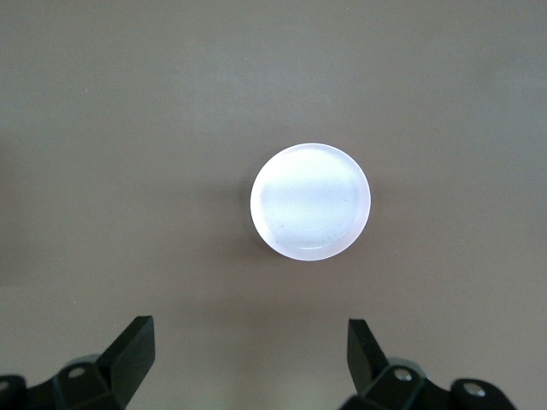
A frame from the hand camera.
Q1. Side of the pale pink plate at [310, 200] with respect to the end effector: left or right?
A1. right

Q2. distance camera the pale pink plate at [310, 200]
I need it in metres.
A2. 0.521

